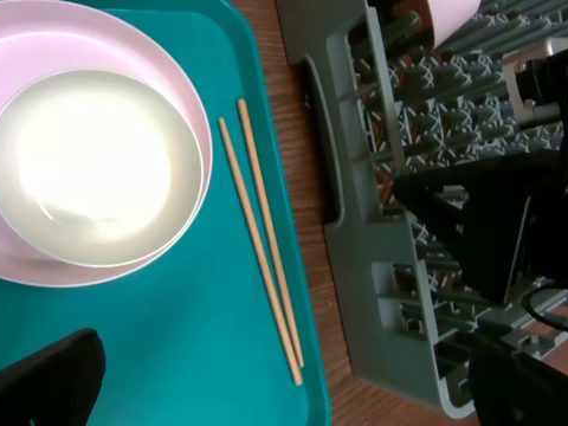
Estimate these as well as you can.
From the middle of the image, which direction, left or right, should a sideways sweep go so that it reaches the border having never met the dish rack at (413,110)?
A: left B: right
-> A
If the camera rolled a full turn around its lens axis, which side of the image would the teal tray at (180,317) be on, left or right?
A: left B: right
-> A
